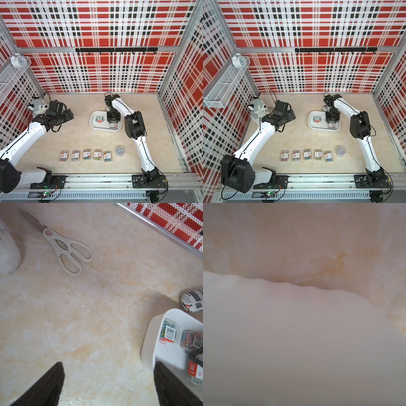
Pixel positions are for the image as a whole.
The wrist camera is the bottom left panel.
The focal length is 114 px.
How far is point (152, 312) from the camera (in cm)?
33.2
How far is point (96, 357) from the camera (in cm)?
26.4
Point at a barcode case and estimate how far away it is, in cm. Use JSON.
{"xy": [169, 332], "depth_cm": 30.4}
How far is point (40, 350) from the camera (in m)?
0.233
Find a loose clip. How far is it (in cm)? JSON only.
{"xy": [163, 342], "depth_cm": 32.2}
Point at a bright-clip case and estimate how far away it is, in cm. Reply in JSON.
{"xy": [190, 341], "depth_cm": 33.3}
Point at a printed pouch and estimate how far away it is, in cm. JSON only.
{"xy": [199, 300], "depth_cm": 35.0}
